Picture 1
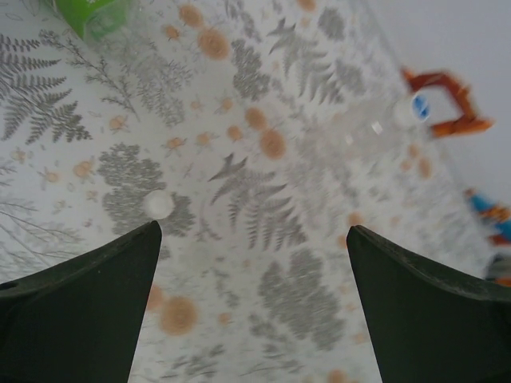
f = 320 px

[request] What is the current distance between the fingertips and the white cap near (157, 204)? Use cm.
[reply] 21.4
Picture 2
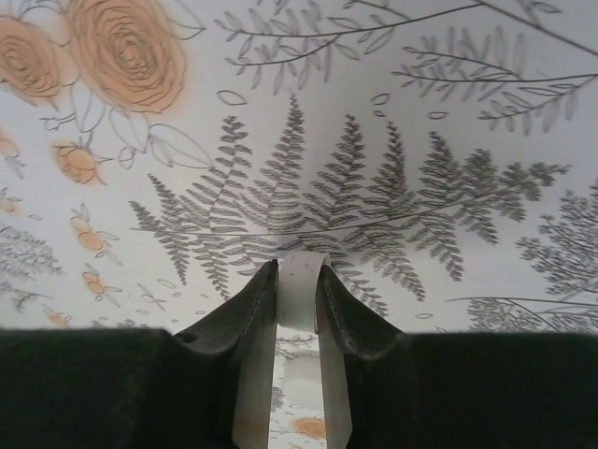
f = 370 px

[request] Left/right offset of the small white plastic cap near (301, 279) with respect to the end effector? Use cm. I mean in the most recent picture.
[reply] right 0.2
